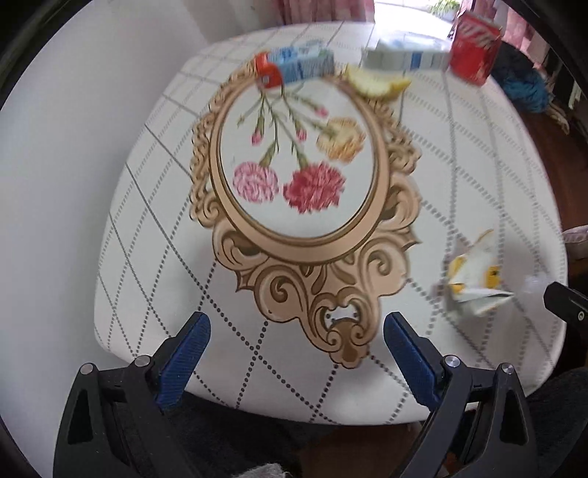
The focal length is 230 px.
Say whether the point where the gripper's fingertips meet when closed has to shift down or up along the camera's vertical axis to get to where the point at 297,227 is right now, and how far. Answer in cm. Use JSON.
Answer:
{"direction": "up", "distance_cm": 5.1}

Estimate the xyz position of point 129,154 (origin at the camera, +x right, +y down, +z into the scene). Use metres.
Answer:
(-0.239, -0.137, 0.236)

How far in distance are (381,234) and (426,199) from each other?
49 millimetres

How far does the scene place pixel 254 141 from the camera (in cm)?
19.1

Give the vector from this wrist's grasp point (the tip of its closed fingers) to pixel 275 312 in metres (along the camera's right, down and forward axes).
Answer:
(-0.014, 0.009, 0.021)

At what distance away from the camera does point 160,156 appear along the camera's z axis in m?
0.216

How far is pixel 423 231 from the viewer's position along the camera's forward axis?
0.146m

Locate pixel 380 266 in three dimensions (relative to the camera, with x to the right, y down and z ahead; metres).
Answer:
(0.057, 0.011, 0.146)

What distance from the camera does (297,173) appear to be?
0.571 ft

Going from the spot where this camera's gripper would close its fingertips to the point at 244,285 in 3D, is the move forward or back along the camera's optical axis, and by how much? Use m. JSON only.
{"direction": "forward", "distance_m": 0.030}

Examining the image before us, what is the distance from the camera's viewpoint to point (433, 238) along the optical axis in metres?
0.143

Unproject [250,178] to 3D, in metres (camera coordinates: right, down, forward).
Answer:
(-0.039, -0.060, 0.181)

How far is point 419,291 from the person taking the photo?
5.38 inches

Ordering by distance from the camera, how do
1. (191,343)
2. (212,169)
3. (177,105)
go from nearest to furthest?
(191,343), (212,169), (177,105)

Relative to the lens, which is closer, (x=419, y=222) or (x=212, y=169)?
(x=419, y=222)

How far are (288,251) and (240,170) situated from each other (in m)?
0.087

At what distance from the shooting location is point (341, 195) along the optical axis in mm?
163

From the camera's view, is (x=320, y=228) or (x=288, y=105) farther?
(x=288, y=105)

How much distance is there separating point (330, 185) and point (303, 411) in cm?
16.9

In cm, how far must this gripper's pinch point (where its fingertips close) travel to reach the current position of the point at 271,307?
2.9

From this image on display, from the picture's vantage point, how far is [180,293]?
0.169m

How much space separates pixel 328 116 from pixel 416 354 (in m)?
0.201

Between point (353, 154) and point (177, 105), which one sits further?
point (177, 105)

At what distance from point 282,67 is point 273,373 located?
285mm

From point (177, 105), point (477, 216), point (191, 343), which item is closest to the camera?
point (191, 343)

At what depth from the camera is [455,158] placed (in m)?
0.153

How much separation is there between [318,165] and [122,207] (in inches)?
9.14
